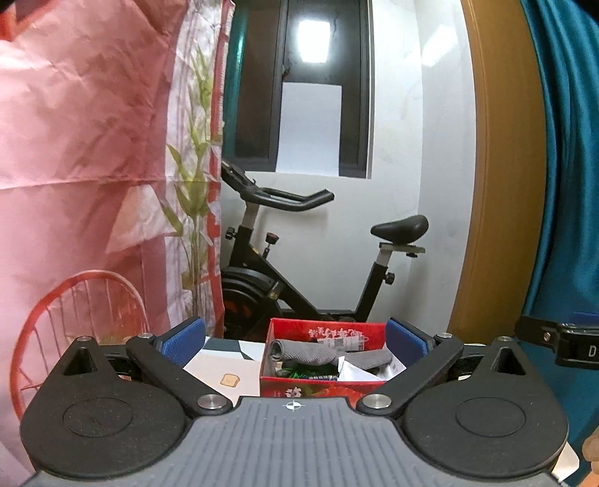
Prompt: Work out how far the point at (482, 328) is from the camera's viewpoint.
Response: 0.838 m

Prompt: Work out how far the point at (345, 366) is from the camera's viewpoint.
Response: 0.551 m

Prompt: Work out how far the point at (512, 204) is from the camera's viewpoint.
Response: 0.727 m

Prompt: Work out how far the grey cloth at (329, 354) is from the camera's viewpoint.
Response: 0.573 m

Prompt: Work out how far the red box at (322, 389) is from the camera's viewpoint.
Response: 0.448 m

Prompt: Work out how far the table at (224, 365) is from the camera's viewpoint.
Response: 0.663 m

